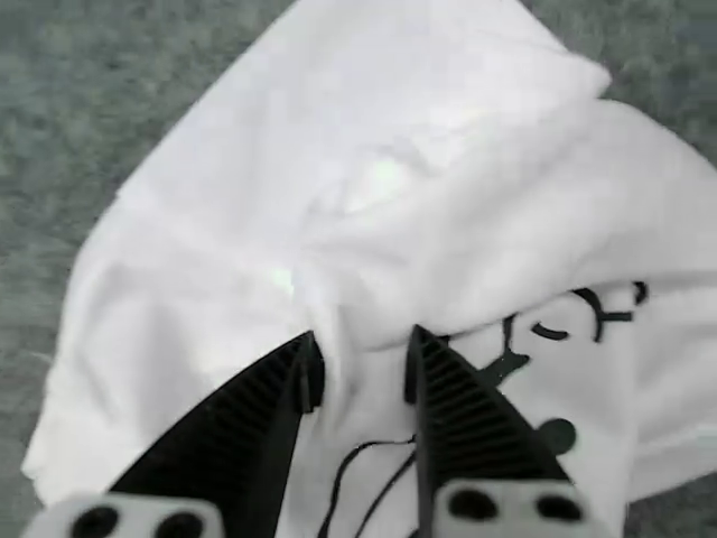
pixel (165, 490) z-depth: 80 mm.
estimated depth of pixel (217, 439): 92 mm.
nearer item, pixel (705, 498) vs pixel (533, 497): Pixel (533, 497).
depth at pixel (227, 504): 79 mm.
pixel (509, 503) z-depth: 74 mm.
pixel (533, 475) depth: 81 mm.
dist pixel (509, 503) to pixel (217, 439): 50 mm.
